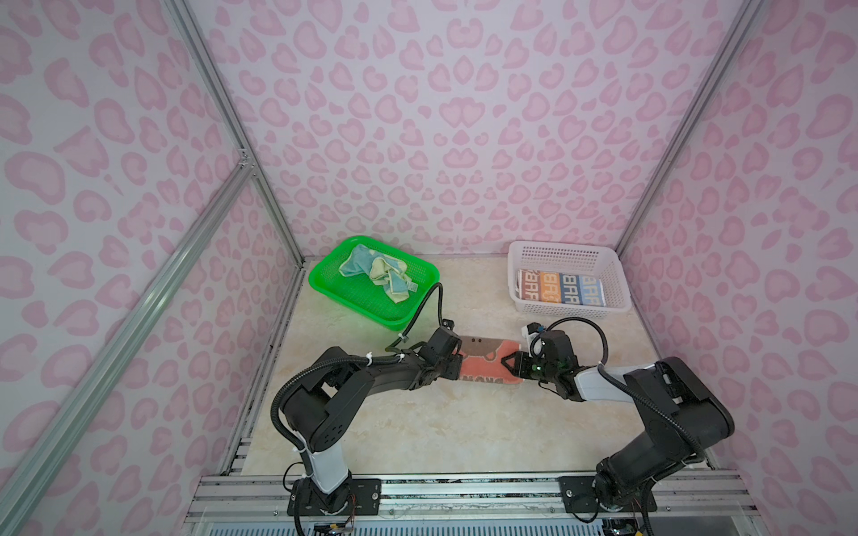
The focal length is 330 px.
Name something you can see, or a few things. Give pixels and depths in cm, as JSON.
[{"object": "orange blue patterned towel", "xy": [541, 286], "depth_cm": 109.4}, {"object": "green plastic basket", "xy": [381, 279], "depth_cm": 111.8}, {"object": "aluminium base rail", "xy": [502, 506], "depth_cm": 73.8}, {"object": "white plastic basket", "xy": [569, 279], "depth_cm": 110.1}]
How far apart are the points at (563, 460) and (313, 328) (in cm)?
78.9
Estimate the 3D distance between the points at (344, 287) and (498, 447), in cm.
69.0
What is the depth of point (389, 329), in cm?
103.3
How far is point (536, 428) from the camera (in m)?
0.85
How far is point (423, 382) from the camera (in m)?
0.69
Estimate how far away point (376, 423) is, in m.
0.86
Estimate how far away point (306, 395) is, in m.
0.50
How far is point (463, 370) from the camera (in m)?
0.92
